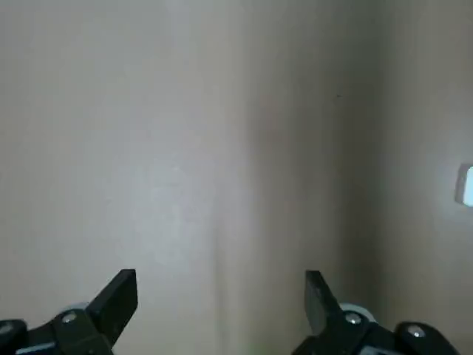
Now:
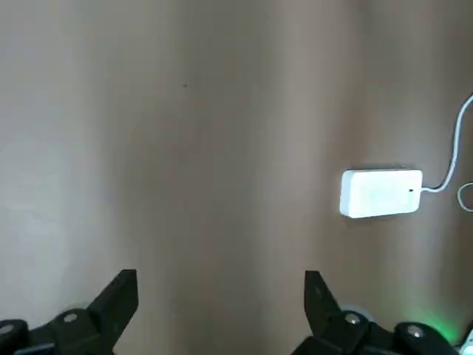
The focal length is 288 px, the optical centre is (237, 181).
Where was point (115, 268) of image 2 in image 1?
[282, 222]
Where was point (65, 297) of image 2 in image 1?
[250, 236]
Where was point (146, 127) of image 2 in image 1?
[312, 125]
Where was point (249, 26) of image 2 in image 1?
[393, 48]
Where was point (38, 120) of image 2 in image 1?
[249, 120]
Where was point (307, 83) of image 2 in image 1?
[441, 90]
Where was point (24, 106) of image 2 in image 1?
[242, 112]
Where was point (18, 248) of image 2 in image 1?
[229, 200]
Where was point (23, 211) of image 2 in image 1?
[234, 176]
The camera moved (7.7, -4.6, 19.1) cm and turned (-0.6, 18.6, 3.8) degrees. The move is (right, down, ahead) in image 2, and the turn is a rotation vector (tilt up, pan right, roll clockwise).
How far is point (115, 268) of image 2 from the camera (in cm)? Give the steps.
Same point in image 1: (282, 222)
Lens distortion: small
Without the rotation = (282, 222) rotated by (0.6, -18.6, -3.8) degrees = (190, 219)
Parallax in x = 190 - 115 = 75 px
Pixels from centre = 190 - 237 = -47 px
Depth = (focal length * move right - pixels from centre * move ahead) / parallax = (288 * 7.7 - (-47) * 19.1) / 75 = (2217.6 - (-897.7)) / 75 = 3115.3 / 75 = 41.5 cm
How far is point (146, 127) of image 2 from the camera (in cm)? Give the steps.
Same point in image 1: (312, 125)
Lens distortion: small
Without the rotation = (312, 125) rotated by (0.6, -18.6, -3.8) degrees = (213, 122)
Parallax in x = 213 - 146 = 67 px
Pixels from centre = 213 - 237 = -24 px
Depth = (focal length * move right - pixels from centre * move ahead) / parallax = (288 * 7.7 - (-24) * 19.1) / 67 = (2217.6 - (-458.4)) / 67 = 2676 / 67 = 39.9 cm
